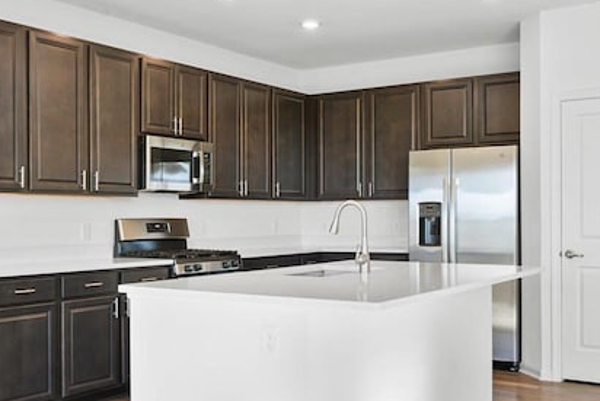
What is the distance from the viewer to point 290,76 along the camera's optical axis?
7.26 m

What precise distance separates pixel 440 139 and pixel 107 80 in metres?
2.77

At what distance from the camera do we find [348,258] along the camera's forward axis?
6.55 m

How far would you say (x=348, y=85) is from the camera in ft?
23.2

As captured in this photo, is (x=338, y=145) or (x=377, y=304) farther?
(x=338, y=145)

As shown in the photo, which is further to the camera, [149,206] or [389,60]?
[389,60]

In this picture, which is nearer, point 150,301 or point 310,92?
point 150,301

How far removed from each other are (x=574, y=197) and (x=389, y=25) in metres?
1.81

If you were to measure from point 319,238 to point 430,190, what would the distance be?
67.1 inches

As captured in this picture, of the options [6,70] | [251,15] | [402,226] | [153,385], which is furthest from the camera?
[402,226]

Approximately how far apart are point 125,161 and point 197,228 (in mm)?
1202

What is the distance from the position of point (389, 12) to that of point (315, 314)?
10.1 ft

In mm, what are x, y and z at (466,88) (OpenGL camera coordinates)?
(1338, 900, -6096)

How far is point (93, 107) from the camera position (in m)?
4.82

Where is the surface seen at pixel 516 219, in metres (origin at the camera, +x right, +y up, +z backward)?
(1.58, -0.14, -5.55)

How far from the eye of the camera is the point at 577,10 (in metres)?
5.19

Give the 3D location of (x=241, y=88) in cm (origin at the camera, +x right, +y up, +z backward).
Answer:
(-48, 91, -613)

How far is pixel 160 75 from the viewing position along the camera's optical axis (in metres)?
5.34

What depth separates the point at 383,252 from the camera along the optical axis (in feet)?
20.9

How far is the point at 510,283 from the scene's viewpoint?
18.1ft

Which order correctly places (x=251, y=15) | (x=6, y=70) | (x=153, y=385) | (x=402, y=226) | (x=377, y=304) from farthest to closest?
1. (x=402, y=226)
2. (x=251, y=15)
3. (x=6, y=70)
4. (x=153, y=385)
5. (x=377, y=304)

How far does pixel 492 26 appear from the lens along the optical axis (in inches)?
224

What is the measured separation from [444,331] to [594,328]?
183 cm
